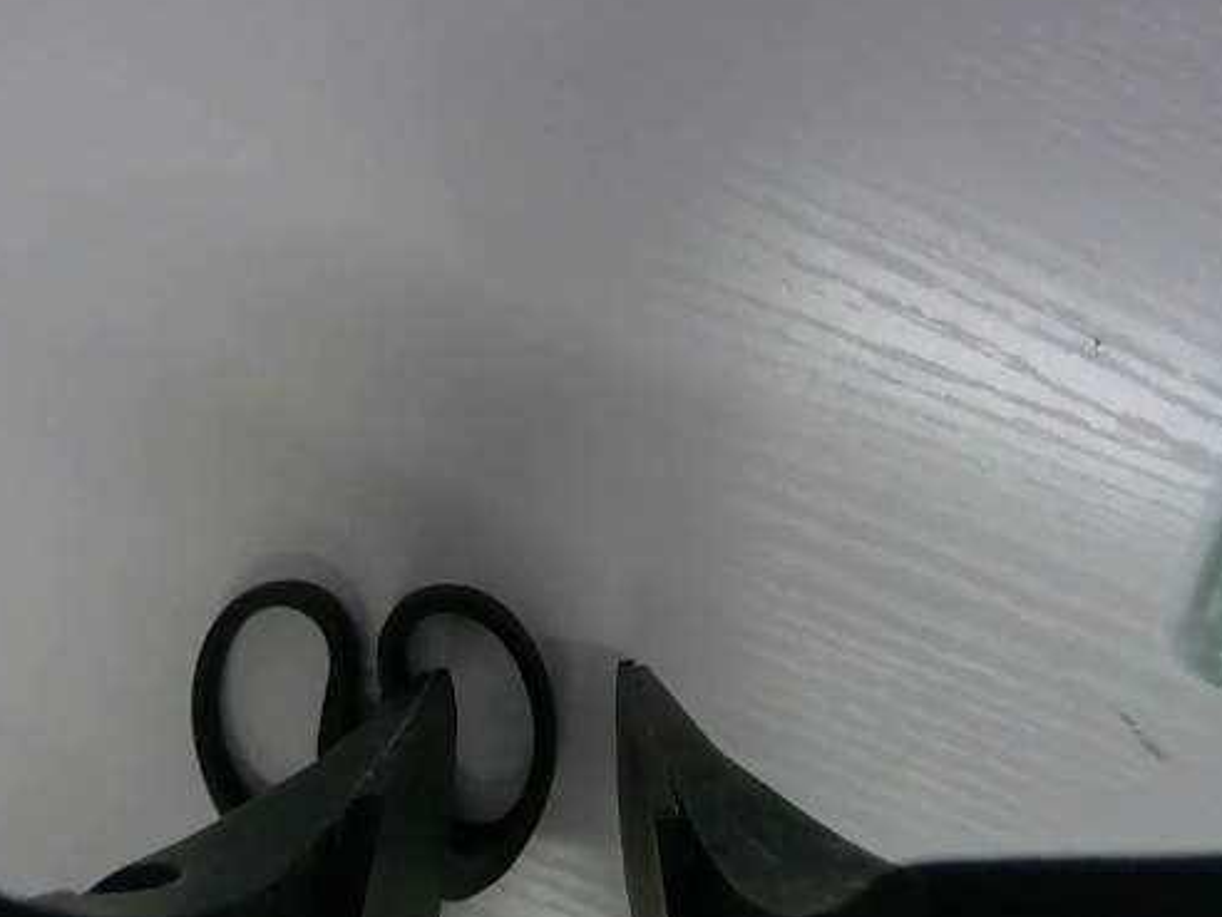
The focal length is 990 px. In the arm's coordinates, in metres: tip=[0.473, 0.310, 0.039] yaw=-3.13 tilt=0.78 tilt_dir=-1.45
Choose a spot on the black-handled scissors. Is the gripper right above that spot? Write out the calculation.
Black-handled scissors: at (483, 848)
Where the gripper would land: (535, 689)
Offset right in the picture ≈ -0.009 m
Offset up in the picture ≈ -0.026 m
Picture right, in the arm's axes = (cos(yaw), sin(yaw)) = (cos(-3.13), sin(-3.13)) = (-1.000, -0.012)
Picture up, in the arm's axes = (-sin(yaw), cos(yaw)) = (0.012, -1.000)
Move = offset right × picture right + offset up × picture up = -0.009 × (-1.000, -0.012) + (-0.026) × (0.012, -1.000) = (0.009, 0.026) m
New position = tip + move = (0.473, 0.310) + (0.009, 0.026) = (0.482, 0.336) m
Length of the move = √(0.009² + 0.026²) = 0.028 m
Lined up (within 0.02 m)? 0.028 ≥ 0.02, so no
